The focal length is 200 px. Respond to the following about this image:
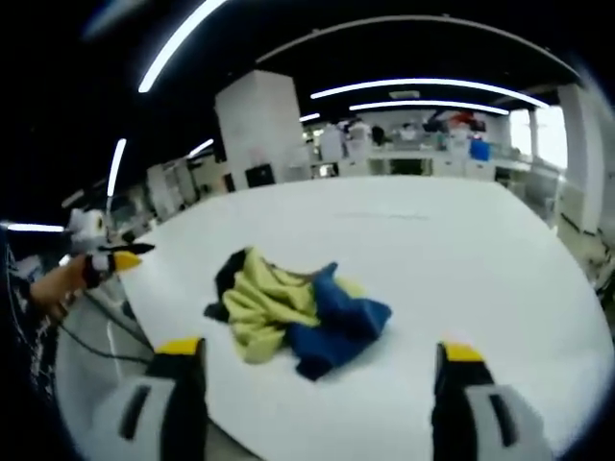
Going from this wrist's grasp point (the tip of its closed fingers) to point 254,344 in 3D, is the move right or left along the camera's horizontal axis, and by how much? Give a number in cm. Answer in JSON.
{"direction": "left", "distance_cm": 8.9}

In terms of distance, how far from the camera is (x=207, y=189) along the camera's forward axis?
5.17 meters

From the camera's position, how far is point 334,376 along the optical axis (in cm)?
18.8

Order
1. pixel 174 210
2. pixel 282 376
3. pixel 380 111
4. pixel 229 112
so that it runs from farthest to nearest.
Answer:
1. pixel 380 111
2. pixel 174 210
3. pixel 229 112
4. pixel 282 376

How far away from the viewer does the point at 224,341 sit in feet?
0.83

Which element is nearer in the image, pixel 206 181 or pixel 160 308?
pixel 160 308

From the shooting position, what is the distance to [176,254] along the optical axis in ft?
2.01

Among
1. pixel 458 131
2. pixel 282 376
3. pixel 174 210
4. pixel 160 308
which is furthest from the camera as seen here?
pixel 174 210

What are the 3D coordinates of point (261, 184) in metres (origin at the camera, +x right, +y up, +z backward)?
(-0.794, 0.939, -2.724)

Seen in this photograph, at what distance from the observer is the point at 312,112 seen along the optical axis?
497.0 cm

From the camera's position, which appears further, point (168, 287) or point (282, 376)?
point (168, 287)

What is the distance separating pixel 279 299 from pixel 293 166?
2874mm

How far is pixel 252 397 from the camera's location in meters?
0.17

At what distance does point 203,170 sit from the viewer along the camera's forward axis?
4.91m

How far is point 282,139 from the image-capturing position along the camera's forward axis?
9.273 ft

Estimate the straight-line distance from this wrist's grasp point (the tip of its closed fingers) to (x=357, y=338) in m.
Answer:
0.09

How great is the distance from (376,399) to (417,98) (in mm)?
7109

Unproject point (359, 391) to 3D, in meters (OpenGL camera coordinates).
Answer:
(0.043, -0.143, -0.165)

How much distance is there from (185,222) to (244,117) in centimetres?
242.7

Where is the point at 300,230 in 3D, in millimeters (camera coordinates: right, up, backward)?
(-46, 53, -557)

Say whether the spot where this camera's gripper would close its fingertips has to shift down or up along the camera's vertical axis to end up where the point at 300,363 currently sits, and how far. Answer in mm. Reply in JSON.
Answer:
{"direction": "down", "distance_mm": 73}

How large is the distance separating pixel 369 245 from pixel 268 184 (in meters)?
2.64

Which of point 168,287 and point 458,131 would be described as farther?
point 458,131

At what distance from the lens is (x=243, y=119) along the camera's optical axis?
8.359 ft

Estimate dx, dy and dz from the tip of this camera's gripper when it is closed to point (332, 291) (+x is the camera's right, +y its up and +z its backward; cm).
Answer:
(0.7, 0.6, -10.6)

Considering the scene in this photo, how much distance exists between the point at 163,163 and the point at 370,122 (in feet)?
21.17

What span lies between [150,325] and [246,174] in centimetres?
281.6
